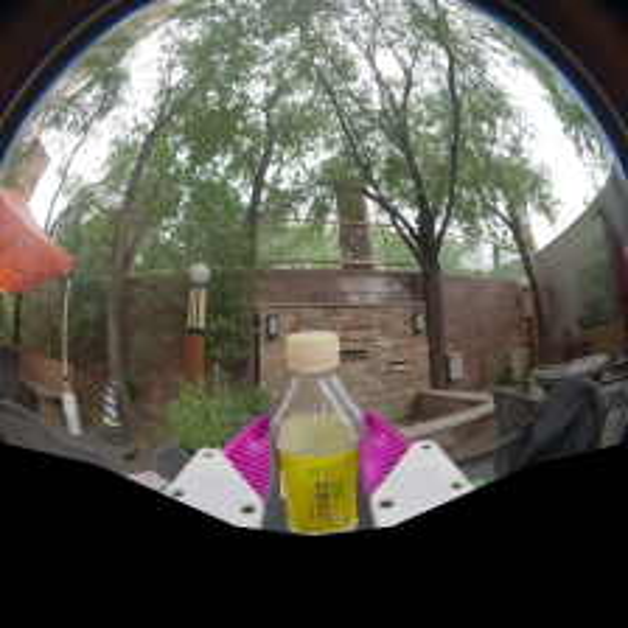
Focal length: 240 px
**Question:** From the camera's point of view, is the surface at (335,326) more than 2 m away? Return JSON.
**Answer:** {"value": true}

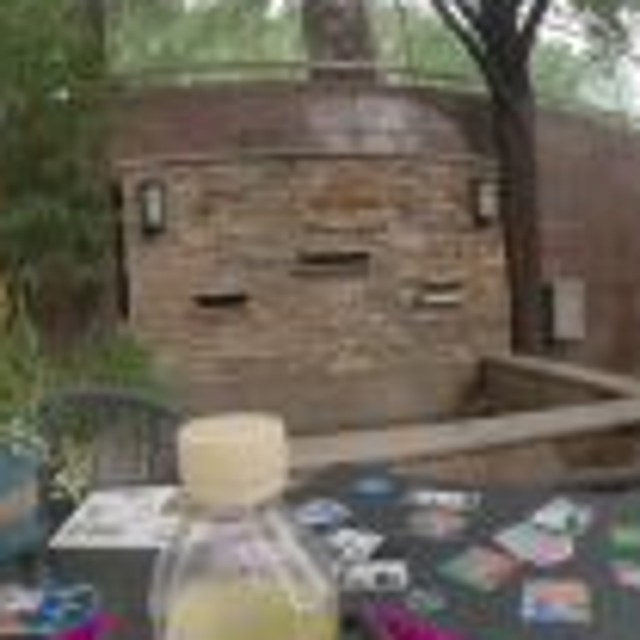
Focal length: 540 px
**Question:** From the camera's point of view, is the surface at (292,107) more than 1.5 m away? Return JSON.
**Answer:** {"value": true}

